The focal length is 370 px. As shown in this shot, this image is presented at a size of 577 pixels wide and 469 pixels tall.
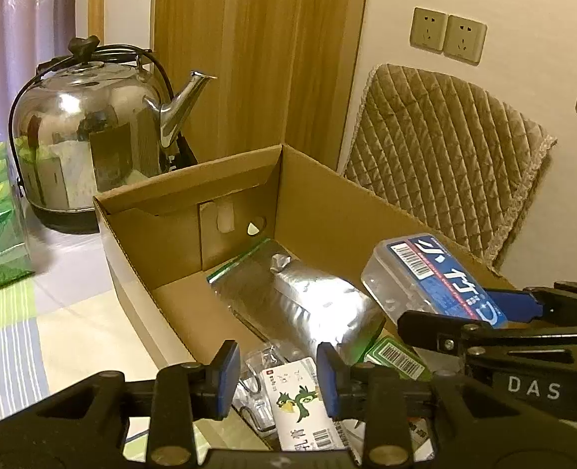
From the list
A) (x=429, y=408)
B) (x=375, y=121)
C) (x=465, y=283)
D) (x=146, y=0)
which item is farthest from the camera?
(x=375, y=121)

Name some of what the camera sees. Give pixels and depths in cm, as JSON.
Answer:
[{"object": "cardboard box", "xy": [187, 201], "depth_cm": 35.2}, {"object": "floss pick box", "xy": [429, 278], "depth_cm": 19.5}]

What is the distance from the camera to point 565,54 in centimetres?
47.0

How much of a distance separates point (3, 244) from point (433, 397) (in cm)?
42.7

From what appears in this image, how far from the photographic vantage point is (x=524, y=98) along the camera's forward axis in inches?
22.32

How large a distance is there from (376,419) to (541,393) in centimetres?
7.2

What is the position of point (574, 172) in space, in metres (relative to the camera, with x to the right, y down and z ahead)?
(0.524, -0.124, 0.532)

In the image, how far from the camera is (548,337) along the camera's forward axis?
116mm

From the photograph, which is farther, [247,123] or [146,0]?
[247,123]

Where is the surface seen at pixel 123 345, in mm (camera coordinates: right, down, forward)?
(-158, 104, 320)

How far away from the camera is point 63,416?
6.7 centimetres

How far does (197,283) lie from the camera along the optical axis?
397mm

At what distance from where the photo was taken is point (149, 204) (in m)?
0.325

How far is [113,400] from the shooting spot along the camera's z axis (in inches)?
2.94

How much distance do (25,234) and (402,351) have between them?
420 millimetres

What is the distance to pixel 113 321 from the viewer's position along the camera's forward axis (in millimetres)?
341

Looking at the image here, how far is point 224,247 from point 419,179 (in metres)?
0.484

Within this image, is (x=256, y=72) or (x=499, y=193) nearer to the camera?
(x=499, y=193)
